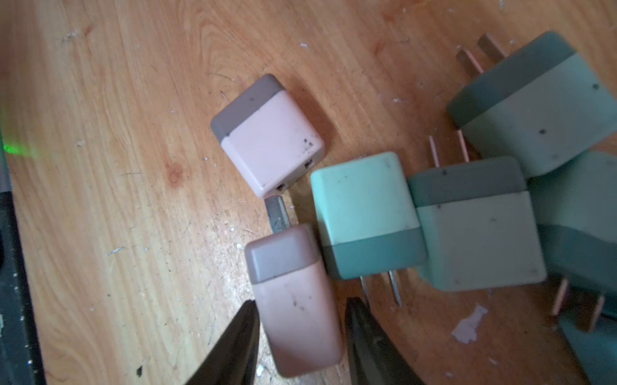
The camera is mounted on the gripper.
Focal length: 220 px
Question: Need to know if the pink plug @ <297, 307> is further from the camera than point <468, 335>. Yes or no?
Answer: no

Question: Is point <183, 276> nearer than 20 cm to the camera or not? Yes or no?
Answer: yes

Question: Give me the range from the camera to point <310, 136>. Roughly is fine.
Answer: 10 cm

